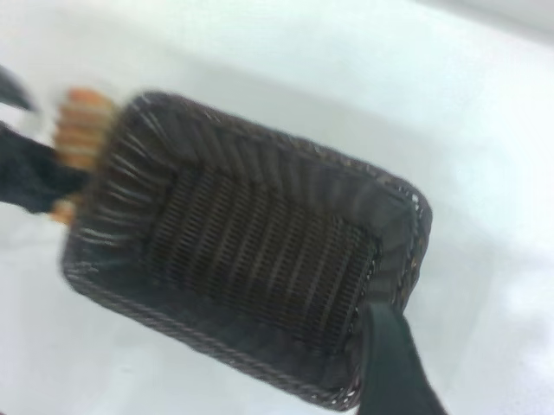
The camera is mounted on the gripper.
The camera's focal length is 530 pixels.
> How far is the point at <551, 301> from the basket @ <241, 243>? Roughly is fine.
29 cm
> Where along the depth axis is the basket @ <241, 243>, counting from the camera? Roughly is fine.
53 cm
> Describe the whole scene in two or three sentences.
A dark brown, woven-looking rectangular basket sits at an angle on a pale surface. Dark gripper parts reach in from the left and from the bottom. A blurry orange-brown object with lighter stripes is partly visible by the basket's left side.
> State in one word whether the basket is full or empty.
Empty
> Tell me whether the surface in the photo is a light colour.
Yes, the surface is white or very pale.
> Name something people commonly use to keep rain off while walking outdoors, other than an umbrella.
A raincoat
> Distance of the point at <441, 92> from the lens? Roughly is fine.
52 cm
